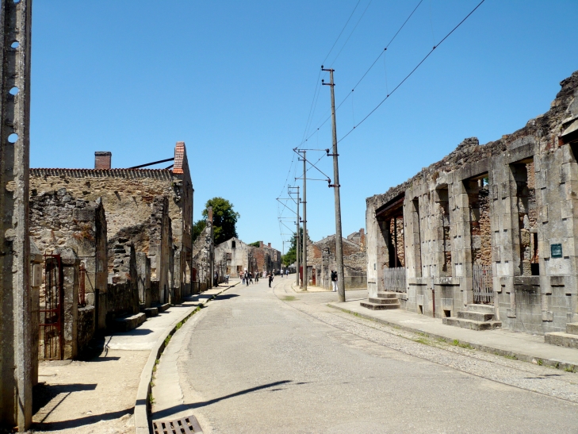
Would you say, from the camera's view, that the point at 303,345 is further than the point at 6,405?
Yes

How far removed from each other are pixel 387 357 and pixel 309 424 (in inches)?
182

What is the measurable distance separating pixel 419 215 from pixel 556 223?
755cm

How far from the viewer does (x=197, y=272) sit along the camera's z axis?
44.0m

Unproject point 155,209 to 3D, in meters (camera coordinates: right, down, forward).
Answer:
(-6.04, -0.36, 24.49)

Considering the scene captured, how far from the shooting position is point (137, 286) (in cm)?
1766

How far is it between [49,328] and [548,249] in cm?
1024

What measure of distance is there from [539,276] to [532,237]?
21.5 ft

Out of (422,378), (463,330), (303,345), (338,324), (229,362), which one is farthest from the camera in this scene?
(338,324)

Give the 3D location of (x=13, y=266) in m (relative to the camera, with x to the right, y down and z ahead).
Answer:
(-2.85, 0.52, 5.62)

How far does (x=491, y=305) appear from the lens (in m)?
14.5

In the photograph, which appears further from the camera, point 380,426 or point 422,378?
point 422,378

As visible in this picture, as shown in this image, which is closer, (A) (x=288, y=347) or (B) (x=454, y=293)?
(A) (x=288, y=347)

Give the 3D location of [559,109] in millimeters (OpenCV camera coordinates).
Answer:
(5884, -2347, 11808)

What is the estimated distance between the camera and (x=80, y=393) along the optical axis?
24.3ft

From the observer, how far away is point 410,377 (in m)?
7.85

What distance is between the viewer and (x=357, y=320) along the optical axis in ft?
59.6

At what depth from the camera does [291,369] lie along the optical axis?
8797 millimetres

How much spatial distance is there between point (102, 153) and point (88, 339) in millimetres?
26801

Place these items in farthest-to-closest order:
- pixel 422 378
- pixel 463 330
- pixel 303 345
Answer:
pixel 463 330, pixel 303 345, pixel 422 378

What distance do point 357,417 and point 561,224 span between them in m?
7.98

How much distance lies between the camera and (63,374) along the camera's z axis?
8.66 m

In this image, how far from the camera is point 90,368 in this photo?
30.4ft
